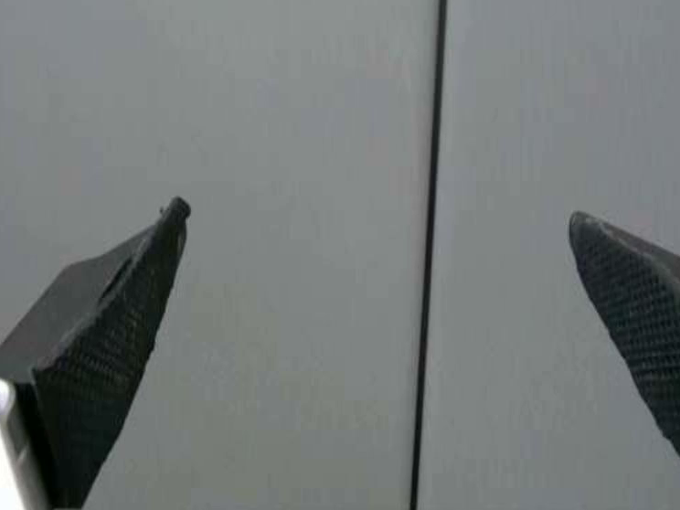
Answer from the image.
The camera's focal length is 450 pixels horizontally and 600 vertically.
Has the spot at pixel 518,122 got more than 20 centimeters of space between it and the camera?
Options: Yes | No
Yes
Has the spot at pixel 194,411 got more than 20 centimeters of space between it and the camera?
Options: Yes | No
Yes
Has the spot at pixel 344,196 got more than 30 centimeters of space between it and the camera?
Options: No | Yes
Yes
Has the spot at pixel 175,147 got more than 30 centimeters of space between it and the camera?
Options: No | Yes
Yes
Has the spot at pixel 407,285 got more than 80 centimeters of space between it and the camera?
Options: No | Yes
No
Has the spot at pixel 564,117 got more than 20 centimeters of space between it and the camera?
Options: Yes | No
Yes
